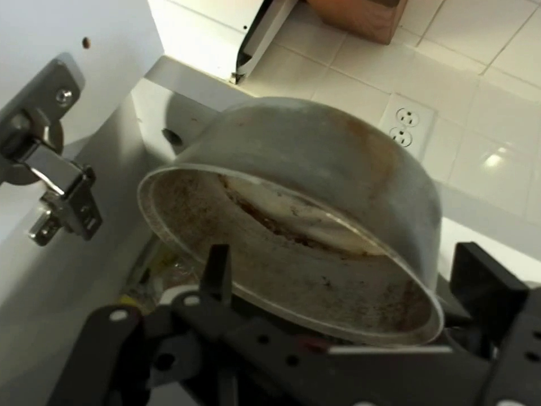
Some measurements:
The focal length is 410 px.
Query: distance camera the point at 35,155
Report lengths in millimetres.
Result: 170 mm.
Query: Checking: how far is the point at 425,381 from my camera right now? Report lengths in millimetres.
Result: 87 mm.
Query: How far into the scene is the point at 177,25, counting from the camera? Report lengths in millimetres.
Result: 483 mm.
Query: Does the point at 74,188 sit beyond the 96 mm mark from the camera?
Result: Yes.
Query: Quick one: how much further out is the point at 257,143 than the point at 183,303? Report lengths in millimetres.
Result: 35 mm.
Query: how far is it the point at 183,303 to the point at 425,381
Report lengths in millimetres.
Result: 63 mm.
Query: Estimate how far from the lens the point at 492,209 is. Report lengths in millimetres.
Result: 217 mm.
